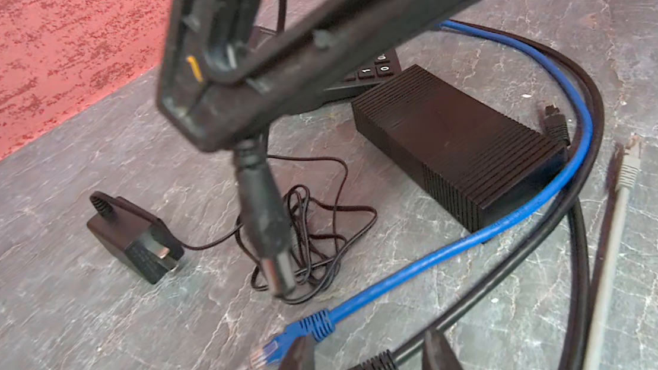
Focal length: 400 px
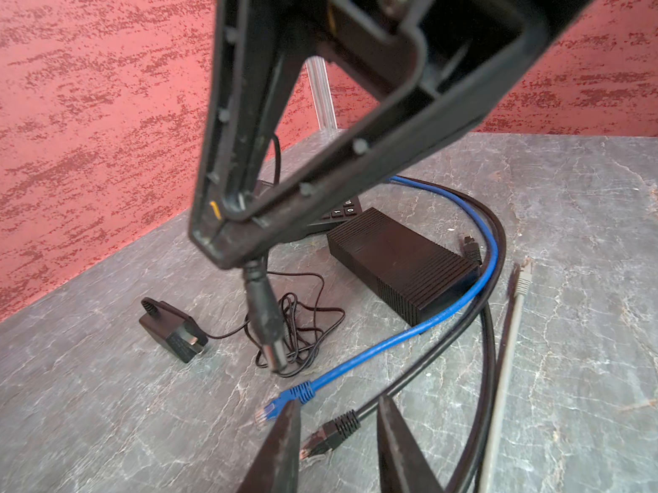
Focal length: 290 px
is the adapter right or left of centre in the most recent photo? left
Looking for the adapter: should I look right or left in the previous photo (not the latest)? left
